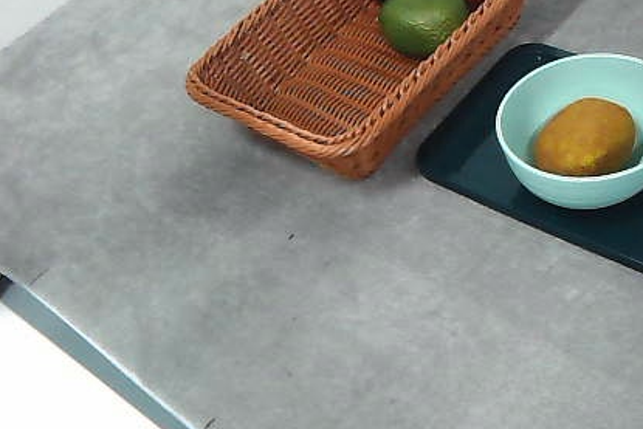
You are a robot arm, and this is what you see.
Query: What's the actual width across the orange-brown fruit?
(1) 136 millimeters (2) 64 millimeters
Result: (2)
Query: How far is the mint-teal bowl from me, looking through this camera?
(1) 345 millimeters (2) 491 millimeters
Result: (2)
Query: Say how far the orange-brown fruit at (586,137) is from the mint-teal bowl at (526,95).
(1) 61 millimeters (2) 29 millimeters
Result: (1)
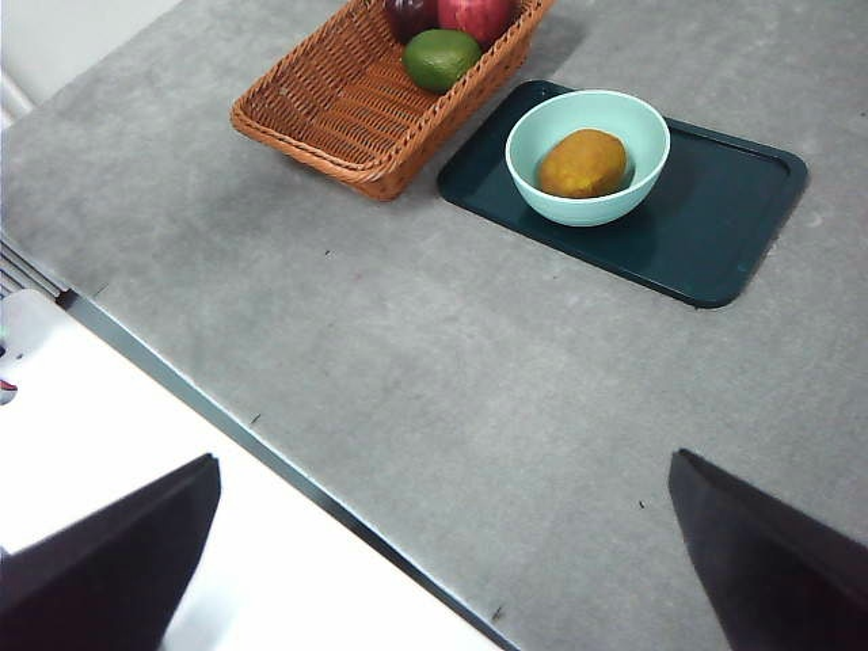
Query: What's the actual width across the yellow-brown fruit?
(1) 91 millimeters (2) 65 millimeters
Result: (2)
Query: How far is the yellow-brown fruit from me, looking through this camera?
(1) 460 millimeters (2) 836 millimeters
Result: (1)
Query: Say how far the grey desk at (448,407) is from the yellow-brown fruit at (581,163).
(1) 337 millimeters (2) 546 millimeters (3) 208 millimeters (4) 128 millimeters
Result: (3)
